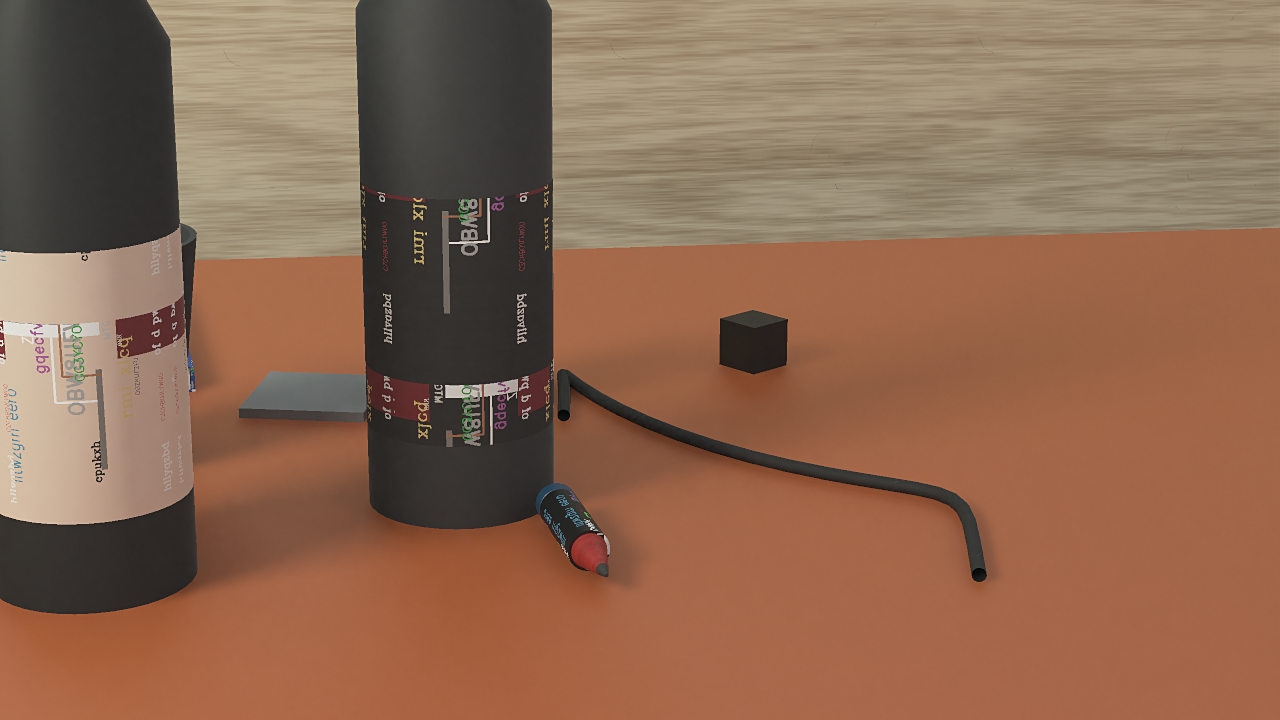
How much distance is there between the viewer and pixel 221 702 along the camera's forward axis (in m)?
0.882

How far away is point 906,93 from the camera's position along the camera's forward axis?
1.740 m

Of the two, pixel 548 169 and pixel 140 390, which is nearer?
pixel 140 390

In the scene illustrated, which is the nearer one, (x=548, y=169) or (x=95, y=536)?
(x=95, y=536)

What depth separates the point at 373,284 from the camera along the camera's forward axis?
3.434 feet

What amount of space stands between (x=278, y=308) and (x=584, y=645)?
54.7 centimetres

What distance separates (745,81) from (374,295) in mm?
723

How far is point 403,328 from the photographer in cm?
103.8

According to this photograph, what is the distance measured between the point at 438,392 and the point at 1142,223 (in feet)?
2.973

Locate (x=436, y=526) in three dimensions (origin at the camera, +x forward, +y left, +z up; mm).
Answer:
(1060, 94, -77)

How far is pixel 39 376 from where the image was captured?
93.3 cm

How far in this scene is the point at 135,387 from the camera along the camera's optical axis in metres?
0.946

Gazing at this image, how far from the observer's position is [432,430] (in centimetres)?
104.7

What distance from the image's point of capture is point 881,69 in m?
1.732

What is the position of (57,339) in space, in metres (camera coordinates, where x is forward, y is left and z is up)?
(0.928, 0.234, 0.008)

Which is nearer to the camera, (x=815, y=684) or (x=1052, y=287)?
(x=815, y=684)

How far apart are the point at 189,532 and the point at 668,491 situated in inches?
9.42
